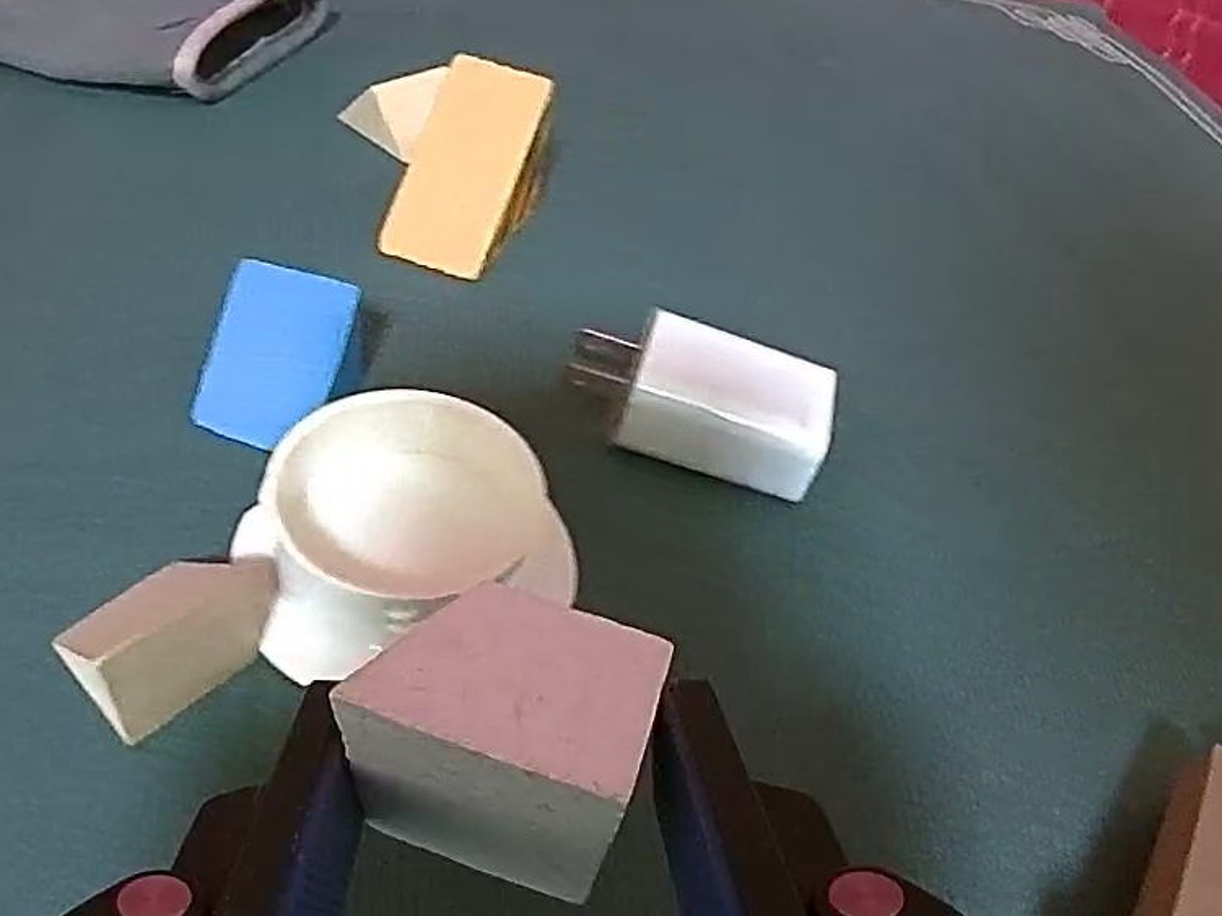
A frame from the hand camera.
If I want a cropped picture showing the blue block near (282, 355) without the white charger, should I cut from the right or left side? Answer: Right
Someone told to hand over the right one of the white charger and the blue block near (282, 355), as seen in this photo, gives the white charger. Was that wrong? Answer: No
